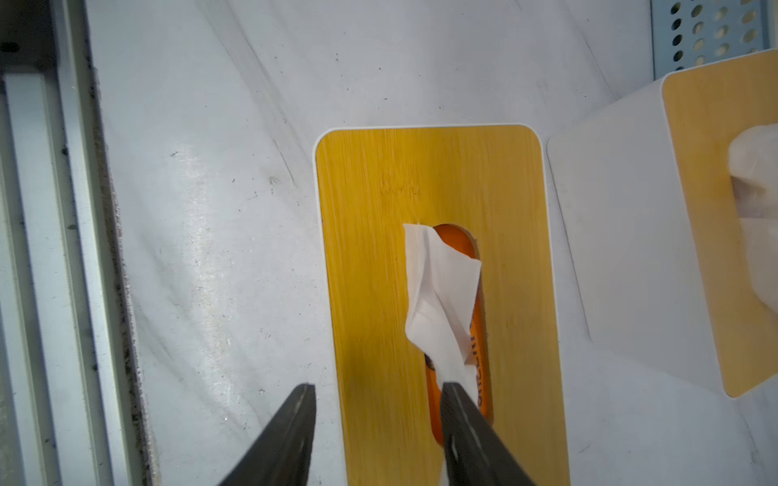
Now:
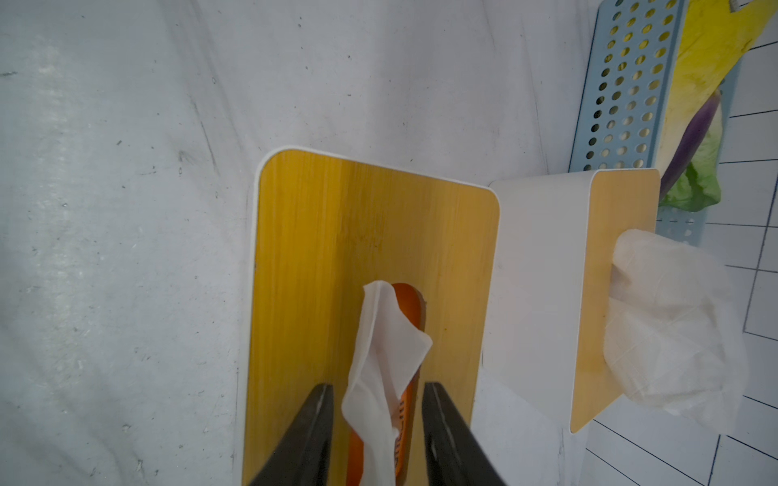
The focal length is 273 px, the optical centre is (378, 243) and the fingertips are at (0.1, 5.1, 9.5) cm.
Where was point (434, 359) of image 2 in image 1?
[498, 298]
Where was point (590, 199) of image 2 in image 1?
[666, 105]
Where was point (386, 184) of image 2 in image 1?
[414, 140]
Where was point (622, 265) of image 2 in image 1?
[746, 173]
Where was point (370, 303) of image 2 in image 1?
[412, 237]
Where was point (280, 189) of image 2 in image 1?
[330, 161]
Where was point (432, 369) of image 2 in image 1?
[498, 308]
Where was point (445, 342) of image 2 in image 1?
[506, 277]
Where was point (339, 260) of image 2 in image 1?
[385, 209]
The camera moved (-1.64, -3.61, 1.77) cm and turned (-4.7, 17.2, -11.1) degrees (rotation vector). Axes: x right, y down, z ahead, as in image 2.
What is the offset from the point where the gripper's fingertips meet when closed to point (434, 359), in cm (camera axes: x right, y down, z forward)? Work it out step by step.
In image 1: (498, 298)
Lens distortion: small
Corrected for the turn = (498, 298) rotated by (4.7, -17.2, 11.1) degrees = (399, 284)
Shift in y = 284 - 359 = -75 px
Pixels from centre = 284 - 243 = 41 px
Depth = (focal length * move down - pixels from centre * move ahead) / shift = (273 * (-3.61) - 41 * 1.77) / (-75) = (-985.53 - 72.57) / (-75) = -1058.1 / (-75) = 14.1 cm
Right of the camera: about 2.9 cm
Down from the camera: about 5.6 cm
From the fingertips = (right, down, depth) - fingertips = (2.9, 5.6, 14.1) - (0.1, 5.1, 9.5) = (2.8, 0.5, 4.6) cm
Between the fingers? no
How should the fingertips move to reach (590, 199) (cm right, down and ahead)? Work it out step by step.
In image 1: (666, 105)
Lens distortion: small, but non-square pixels can throw off triangulation
Estimated depth: about 20.2 cm
Right of the camera: about 15.8 cm
Down from the camera: about -3.1 cm
From the fingertips = (right, down, depth) - fingertips = (15.8, -3.1, 20.2) - (0.1, 5.1, 9.5) = (15.7, -8.2, 10.7) cm
Between the fingers? no
